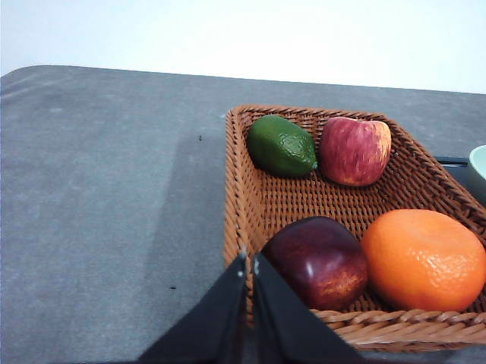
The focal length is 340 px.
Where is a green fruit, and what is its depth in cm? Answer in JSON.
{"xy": [282, 145], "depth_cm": 34.6}
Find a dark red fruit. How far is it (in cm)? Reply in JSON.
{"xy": [319, 262], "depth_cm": 19.7}
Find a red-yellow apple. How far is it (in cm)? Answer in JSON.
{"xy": [355, 150], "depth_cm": 33.0}
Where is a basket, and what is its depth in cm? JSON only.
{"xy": [239, 221], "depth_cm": 22.3}
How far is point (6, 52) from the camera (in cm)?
65.4
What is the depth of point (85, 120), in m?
0.478
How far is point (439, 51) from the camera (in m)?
0.703
